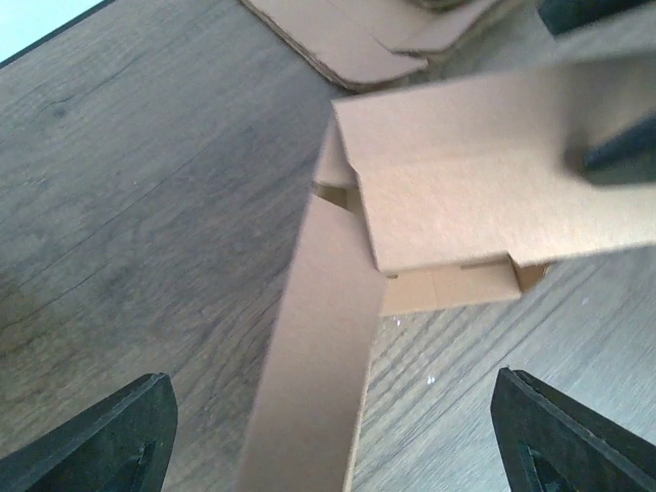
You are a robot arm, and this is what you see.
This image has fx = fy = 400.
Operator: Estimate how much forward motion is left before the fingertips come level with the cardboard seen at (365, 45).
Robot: 35.9 cm forward.
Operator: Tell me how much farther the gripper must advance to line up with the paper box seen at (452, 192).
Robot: 3.8 cm ahead.
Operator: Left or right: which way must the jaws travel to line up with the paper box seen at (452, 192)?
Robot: Right!
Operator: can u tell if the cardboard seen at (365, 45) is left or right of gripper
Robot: I'm going with right.
